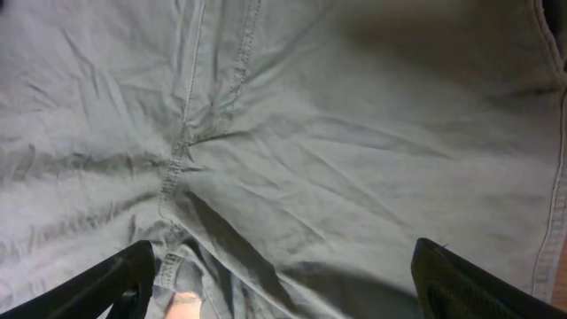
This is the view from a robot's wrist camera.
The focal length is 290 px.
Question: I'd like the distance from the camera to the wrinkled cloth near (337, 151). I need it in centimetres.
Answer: The depth is 22.5 cm.

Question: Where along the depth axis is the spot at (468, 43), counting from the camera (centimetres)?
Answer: About 20.0 cm.

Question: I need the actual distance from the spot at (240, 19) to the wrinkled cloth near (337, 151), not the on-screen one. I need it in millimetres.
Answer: 129 mm

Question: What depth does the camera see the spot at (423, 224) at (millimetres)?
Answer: It's roughly 220 mm from the lens.

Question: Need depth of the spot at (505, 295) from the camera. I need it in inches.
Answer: About 2.4 in from the camera.

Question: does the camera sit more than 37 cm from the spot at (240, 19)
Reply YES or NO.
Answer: NO

